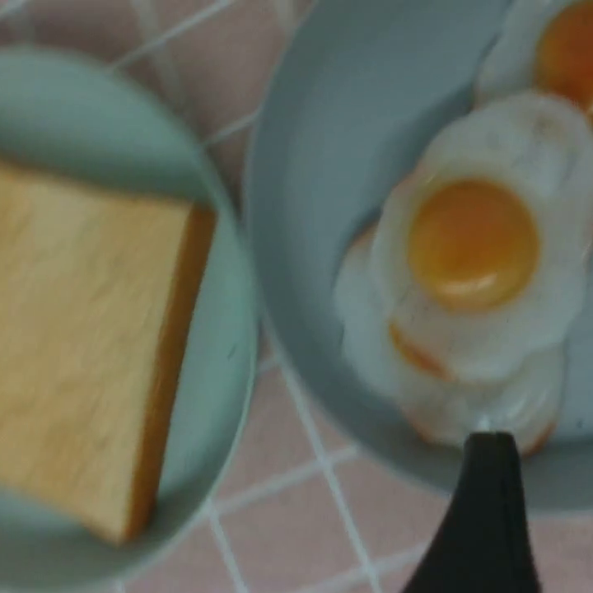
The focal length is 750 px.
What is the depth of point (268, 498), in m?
0.272
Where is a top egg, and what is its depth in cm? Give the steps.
Location: (477, 248)
Edge pixels: (445, 381), (528, 92)
Apparent span = sqrt((528 - 445)^2 + (381 - 92)^2) = 301 px
True span: about 9.4 cm
Distance = focal length * true span / apparent span = 750 * 9.4 / 301 = 23.4 cm
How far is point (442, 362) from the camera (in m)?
0.236
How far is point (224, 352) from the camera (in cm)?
26.8
